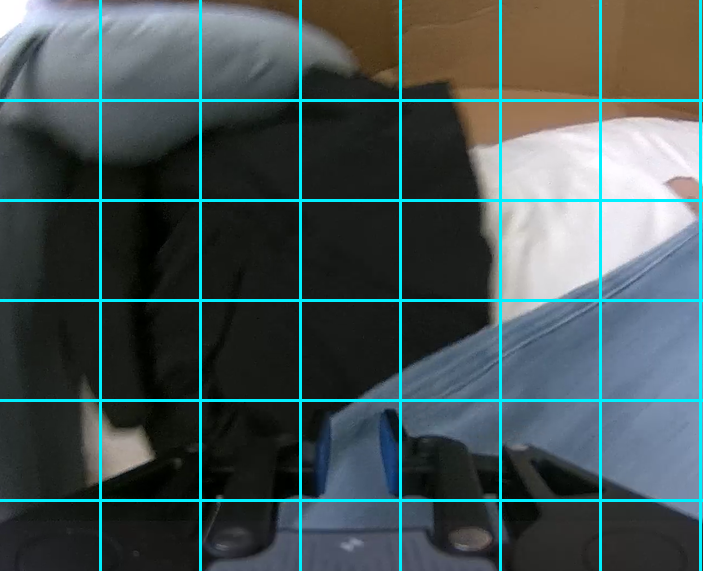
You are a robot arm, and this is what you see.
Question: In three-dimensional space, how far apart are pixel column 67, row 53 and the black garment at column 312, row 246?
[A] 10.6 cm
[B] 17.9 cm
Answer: [B] 17.9 cm

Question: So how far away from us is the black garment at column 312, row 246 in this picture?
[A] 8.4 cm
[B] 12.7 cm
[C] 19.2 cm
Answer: [C] 19.2 cm

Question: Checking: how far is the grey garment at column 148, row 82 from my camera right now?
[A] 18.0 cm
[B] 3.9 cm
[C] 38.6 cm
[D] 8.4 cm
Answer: [A] 18.0 cm

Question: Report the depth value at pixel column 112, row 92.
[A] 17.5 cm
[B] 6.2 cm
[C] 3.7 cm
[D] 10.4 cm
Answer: [A] 17.5 cm

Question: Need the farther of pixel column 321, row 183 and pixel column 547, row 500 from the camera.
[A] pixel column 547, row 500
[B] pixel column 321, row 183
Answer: [B] pixel column 321, row 183

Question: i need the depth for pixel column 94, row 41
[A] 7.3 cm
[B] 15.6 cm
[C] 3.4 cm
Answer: [B] 15.6 cm

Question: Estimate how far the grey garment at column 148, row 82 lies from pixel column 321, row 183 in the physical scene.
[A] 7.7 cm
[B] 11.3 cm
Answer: [B] 11.3 cm

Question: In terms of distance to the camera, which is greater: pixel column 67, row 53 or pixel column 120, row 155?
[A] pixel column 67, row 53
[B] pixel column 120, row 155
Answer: [B] pixel column 120, row 155

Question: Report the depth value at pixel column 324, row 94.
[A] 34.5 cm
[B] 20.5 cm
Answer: [B] 20.5 cm

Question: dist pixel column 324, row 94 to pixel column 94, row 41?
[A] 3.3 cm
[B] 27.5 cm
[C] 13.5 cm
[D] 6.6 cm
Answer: [C] 13.5 cm

